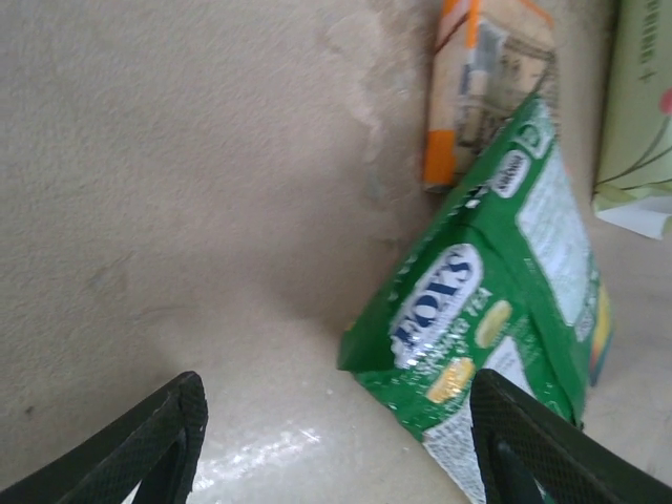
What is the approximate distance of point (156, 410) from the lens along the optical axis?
76 millimetres

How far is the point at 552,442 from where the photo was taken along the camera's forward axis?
0.063m

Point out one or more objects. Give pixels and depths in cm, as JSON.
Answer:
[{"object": "small packet", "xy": [494, 74], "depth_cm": 15.2}]

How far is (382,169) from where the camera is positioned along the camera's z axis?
0.463ft

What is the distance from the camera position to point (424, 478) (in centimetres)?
16.1

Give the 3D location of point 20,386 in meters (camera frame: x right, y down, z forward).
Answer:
(-0.065, 0.029, 0.084)

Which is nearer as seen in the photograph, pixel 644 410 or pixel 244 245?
pixel 244 245

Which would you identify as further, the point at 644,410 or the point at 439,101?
the point at 644,410

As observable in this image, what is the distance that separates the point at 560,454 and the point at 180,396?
0.230ft

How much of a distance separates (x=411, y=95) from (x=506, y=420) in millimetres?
113

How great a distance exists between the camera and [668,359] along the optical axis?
0.340 m

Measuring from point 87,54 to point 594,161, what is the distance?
25.9 centimetres

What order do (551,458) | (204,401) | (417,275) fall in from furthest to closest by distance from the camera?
(417,275) → (204,401) → (551,458)

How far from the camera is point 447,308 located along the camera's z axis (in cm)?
11.8

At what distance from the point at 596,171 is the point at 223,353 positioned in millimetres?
240

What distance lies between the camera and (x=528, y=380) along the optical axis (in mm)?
155

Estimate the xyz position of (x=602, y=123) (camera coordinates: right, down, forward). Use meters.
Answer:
(0.162, -0.076, 0.243)

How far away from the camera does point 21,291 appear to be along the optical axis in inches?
3.29
